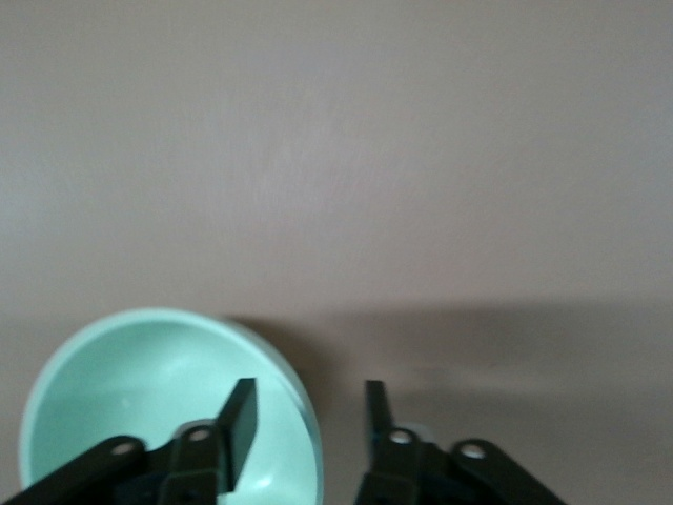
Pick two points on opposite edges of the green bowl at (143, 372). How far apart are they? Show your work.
Real span: about 12.7 cm
Edges: (32, 392), (315, 417)
Span in the image = sqrt((315 - 32)^2 + (417 - 392)^2) = 284 px
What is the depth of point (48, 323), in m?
0.233
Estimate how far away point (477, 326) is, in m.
0.202
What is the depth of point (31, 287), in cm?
23.4
